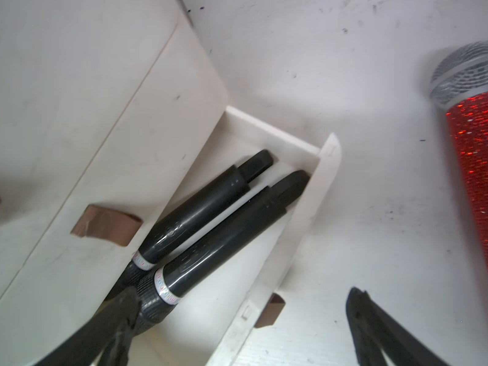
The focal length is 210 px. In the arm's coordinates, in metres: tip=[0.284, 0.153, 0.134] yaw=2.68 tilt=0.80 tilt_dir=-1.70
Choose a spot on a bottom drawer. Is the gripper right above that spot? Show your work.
Bottom drawer: at (204, 331)
Where the gripper would land: (264, 281)
Gap right in the image: about -0.084 m
Gap up in the image: about -0.061 m
Image right, in the arm's axes = (cos(yaw), sin(yaw)) = (cos(2.68), sin(2.68)) = (-0.895, 0.445)
Image up, in the arm's axes = (-sin(yaw), cos(yaw)) = (-0.445, -0.895)
Move = gap right * image right + gap up * image up = -0.084 * (-0.895, 0.445) + (-0.061) * (-0.445, -0.895) = (0.102, 0.017) m
Goal = tip + move = (0.284, 0.153) + (0.102, 0.017) = (0.386, 0.170) m
Length of the move = sqrt(0.102^2 + 0.017^2) = 0.103 m
Lined up (within 0.02 m)? 0.103 >= 0.02, so no
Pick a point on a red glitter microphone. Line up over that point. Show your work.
Red glitter microphone: at (473, 78)
Where the gripper would land: (264, 281)
Gap right in the image: about 0.164 m
Gap up in the image: about 0.142 m
Image right, in the arm's axes = (cos(yaw), sin(yaw)) = (cos(2.68), sin(2.68)) = (-0.895, 0.445)
Image up, in the arm's axes = (-sin(yaw), cos(yaw)) = (-0.445, -0.895)
Move = gap right * image right + gap up * image up = 0.164 * (-0.895, 0.445) + 0.142 * (-0.445, -0.895) = (-0.210, -0.054) m
Goal = tip + move = (0.284, 0.153) + (-0.210, -0.054) = (0.074, 0.099) m
Length of the move = sqrt((-0.210)^2 + (-0.054)^2) = 0.217 m
Lined up to begin with (within 0.02 m)? 0.217 >= 0.02, so no
